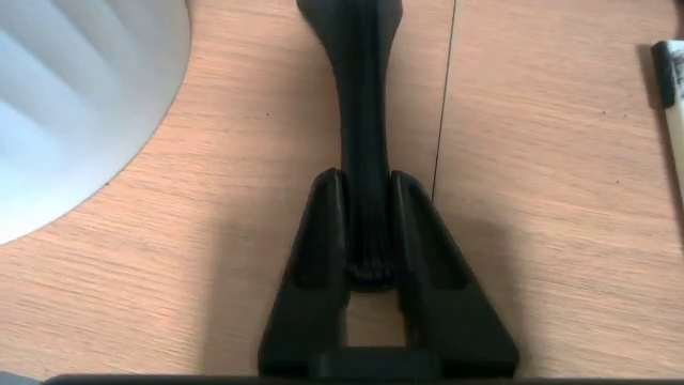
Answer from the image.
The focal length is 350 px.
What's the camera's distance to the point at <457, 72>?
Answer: Approximately 152 millimeters
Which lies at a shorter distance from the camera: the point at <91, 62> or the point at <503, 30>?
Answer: The point at <91, 62>
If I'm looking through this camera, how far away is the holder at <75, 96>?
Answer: Approximately 135 millimeters
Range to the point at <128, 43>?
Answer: Approximately 144 millimeters
